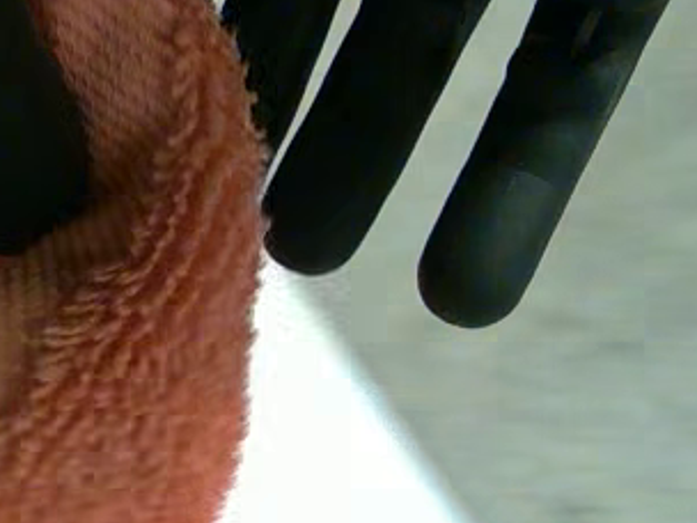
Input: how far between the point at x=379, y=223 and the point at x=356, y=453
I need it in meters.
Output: 0.212 m
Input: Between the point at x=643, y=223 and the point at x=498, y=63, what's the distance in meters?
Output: 0.163 m
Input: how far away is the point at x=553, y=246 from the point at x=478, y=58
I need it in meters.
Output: 0.159 m
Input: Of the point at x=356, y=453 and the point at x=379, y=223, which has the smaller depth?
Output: The point at x=356, y=453
